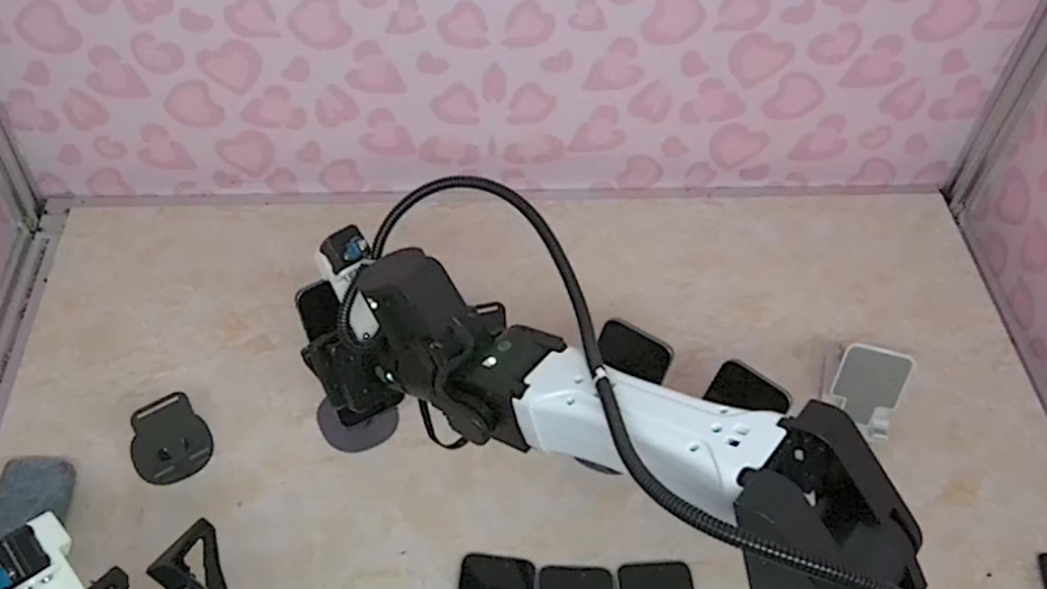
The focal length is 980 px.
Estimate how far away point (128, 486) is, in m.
0.980
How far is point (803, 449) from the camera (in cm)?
59.0
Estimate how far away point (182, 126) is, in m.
1.171
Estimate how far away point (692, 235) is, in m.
1.207
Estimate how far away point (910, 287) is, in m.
1.150
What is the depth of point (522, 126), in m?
1.175
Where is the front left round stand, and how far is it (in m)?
(169, 444), 0.961 m
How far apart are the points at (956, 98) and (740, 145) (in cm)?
25.2
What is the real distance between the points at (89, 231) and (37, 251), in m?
0.070
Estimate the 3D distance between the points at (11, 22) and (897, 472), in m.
1.045
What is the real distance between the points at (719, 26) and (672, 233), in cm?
25.4
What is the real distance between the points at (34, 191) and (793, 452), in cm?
100.2
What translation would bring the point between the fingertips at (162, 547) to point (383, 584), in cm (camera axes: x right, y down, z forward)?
15.2, 8.6, 19.0
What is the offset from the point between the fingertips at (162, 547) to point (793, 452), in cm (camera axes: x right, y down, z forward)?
41.5, -9.7, -15.0
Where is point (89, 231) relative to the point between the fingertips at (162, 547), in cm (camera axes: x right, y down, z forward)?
-22.7, -25.9, 47.4
